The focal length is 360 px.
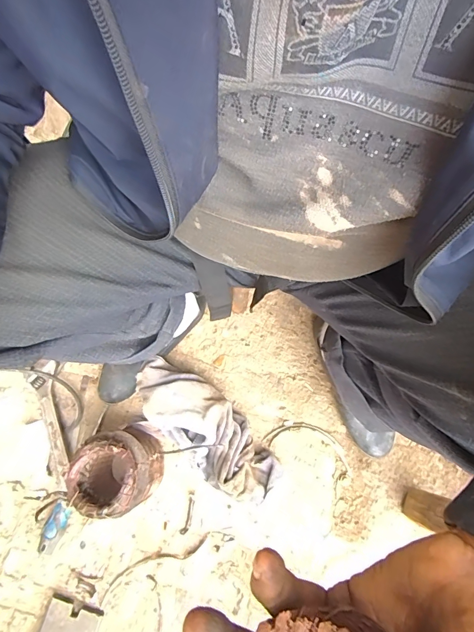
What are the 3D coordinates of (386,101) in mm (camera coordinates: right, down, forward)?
(79, -113, 190)

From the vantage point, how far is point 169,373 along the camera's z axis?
0.612 m

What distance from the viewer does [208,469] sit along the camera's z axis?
0.617 meters

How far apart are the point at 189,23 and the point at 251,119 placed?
0.071 metres

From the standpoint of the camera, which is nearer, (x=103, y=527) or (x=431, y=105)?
(x=431, y=105)

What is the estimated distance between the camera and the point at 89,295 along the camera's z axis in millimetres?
352

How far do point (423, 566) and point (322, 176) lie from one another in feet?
0.702

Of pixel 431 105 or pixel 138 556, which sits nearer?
pixel 431 105

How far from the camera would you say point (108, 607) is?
58.6cm

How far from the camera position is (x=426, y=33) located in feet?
0.528

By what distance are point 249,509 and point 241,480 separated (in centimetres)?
6.8

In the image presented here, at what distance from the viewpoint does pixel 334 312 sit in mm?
406

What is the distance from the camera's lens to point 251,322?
710 mm

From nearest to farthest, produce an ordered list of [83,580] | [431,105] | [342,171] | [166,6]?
[166,6]
[431,105]
[342,171]
[83,580]

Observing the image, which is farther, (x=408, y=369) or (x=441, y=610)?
(x=408, y=369)

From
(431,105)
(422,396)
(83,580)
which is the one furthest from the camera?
(83,580)

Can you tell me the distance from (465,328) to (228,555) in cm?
54.0

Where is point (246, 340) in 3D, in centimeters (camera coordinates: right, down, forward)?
(1.9, 4.8, 70.1)

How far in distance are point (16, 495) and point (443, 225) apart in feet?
2.523

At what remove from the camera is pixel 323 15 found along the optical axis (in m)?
0.146

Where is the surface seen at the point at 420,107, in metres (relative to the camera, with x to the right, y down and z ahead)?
(0.093, -0.106, 0.184)

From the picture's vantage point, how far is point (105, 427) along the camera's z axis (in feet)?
2.161

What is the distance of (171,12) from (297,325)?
1.952 feet
